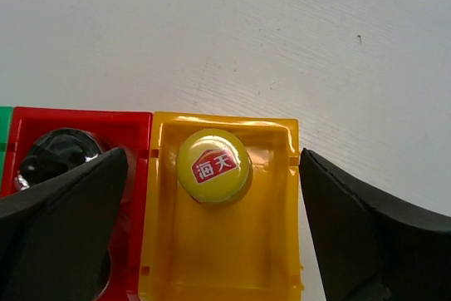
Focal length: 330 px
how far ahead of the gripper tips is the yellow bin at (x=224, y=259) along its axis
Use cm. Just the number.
1.3
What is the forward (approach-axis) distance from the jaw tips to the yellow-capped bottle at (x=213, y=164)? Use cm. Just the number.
2.6
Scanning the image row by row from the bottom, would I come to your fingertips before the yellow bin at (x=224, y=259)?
No
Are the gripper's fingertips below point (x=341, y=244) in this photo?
No
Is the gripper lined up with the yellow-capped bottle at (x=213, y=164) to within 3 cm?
No
